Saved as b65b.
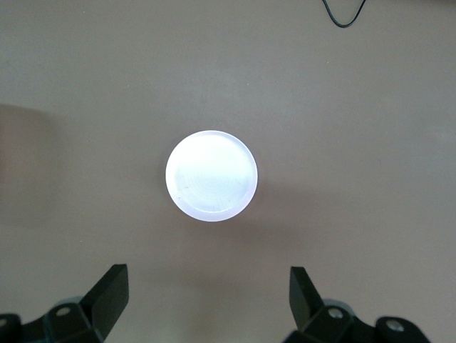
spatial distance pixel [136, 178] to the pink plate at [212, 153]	169 millimetres.
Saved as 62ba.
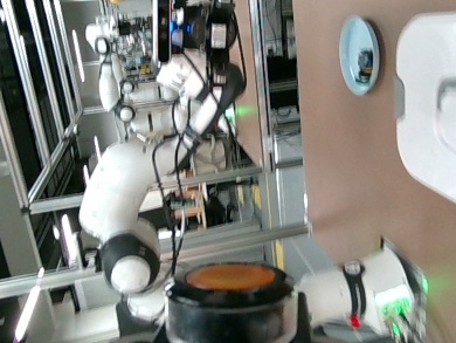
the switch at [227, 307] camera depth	113 millimetres.
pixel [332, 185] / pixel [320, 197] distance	132 millimetres.
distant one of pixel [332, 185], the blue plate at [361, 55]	Pixel [332, 185].
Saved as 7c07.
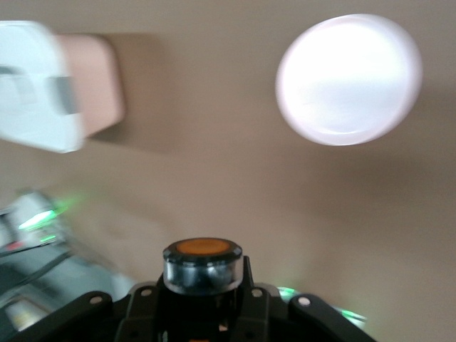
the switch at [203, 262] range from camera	110 millimetres.
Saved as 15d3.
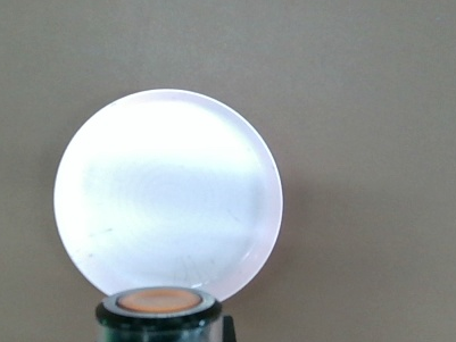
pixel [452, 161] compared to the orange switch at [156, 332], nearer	The orange switch at [156, 332].
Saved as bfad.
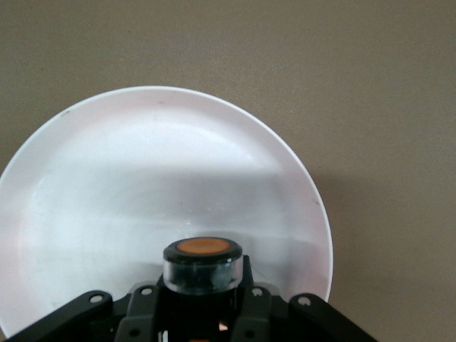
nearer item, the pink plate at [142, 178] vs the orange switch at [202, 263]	The orange switch.
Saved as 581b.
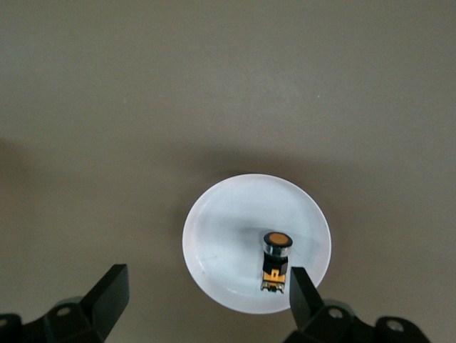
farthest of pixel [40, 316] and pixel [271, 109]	Pixel [40, 316].
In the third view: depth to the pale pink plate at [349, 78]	408 millimetres.
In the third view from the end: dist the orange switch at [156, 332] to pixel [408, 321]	344 millimetres.
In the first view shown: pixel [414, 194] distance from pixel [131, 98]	612 millimetres.
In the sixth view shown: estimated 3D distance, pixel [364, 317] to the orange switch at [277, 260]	152 millimetres.
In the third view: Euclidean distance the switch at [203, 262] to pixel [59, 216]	1028 millimetres.
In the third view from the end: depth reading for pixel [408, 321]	389 millimetres.
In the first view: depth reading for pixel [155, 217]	588 millimetres.
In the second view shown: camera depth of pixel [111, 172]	875 millimetres.
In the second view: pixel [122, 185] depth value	868 millimetres.
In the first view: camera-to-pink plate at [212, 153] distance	563 millimetres.
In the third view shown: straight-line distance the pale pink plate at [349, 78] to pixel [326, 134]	90 millimetres.
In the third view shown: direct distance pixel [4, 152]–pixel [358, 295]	1153 millimetres.
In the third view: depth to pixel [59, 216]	950 millimetres.
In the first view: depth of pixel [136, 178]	579 millimetres.
